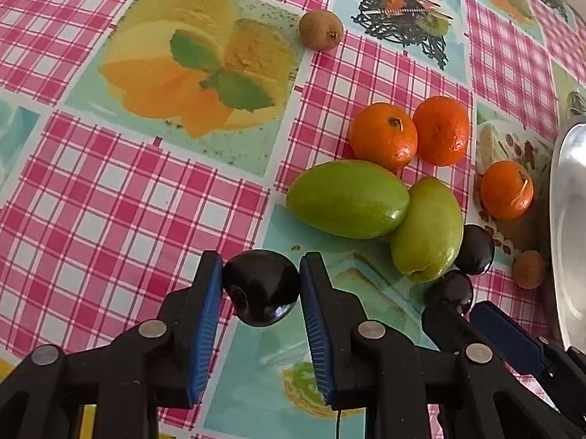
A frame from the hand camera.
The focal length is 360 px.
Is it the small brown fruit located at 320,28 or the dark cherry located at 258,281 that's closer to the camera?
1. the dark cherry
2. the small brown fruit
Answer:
1. the dark cherry
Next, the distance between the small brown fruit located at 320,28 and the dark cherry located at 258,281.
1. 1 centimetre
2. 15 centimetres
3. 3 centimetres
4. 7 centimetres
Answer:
2. 15 centimetres
